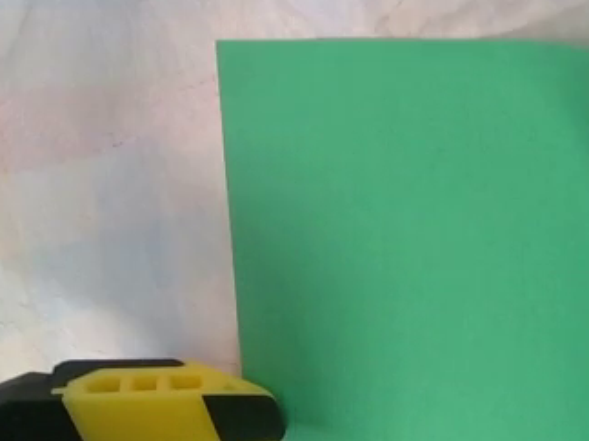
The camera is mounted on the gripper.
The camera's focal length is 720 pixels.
From the viewpoint of this photo, the spot at (x=288, y=351) is 21.1 centimetres away.
In this image, the depth of the spot at (x=348, y=262) is roughly 18.3 centimetres.
Between the spot at (x=17, y=71) and the spot at (x=137, y=189), the one that lies farther from the camera is the spot at (x=17, y=71).
The camera is separated from the spot at (x=140, y=142) by 25.1 centimetres.
Between the spot at (x=369, y=84) and the spot at (x=197, y=75), the one closer to the camera is the spot at (x=369, y=84).
